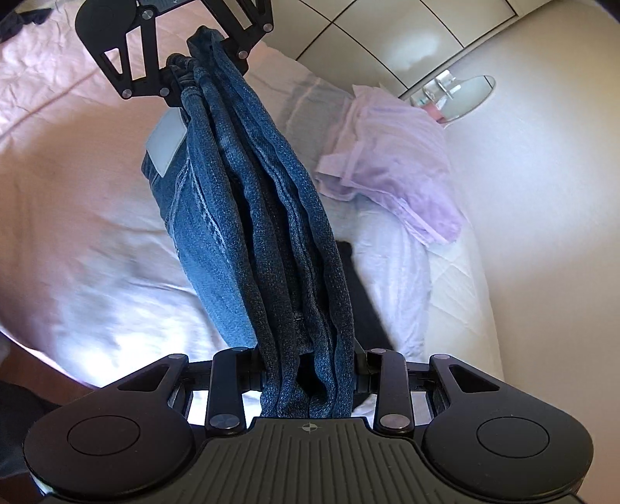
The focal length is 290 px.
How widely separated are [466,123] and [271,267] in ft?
5.76

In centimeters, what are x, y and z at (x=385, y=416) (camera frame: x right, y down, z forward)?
(1.8, 3.6, 6.2)

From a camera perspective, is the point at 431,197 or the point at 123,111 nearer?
the point at 123,111

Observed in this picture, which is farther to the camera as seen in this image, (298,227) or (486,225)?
(486,225)

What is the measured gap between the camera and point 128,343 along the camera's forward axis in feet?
1.21

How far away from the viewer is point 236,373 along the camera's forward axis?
3.32 inches

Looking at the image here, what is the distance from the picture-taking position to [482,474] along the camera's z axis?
0.125ft

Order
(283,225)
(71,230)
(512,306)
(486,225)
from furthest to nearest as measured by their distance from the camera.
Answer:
(486,225)
(512,306)
(71,230)
(283,225)

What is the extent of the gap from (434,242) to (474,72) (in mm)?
1645

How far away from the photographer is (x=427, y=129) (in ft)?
3.48

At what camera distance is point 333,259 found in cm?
10.2

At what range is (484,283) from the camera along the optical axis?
2.828 feet

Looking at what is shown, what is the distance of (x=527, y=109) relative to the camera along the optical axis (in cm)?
101.1

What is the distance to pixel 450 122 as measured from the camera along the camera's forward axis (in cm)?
145.5

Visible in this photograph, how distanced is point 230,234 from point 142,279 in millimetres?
406

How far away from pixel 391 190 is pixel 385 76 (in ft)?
6.04

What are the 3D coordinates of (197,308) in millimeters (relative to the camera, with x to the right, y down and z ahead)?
(-197, 67, 459)

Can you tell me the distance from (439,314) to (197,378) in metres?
0.82

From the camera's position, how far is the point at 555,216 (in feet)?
2.48

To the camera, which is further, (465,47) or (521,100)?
(465,47)

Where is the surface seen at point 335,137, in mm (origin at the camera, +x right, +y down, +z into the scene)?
(83, -488, 986)

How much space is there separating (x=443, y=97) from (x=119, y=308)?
7.266ft

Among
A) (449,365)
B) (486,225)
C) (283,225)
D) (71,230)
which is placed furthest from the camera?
(486,225)
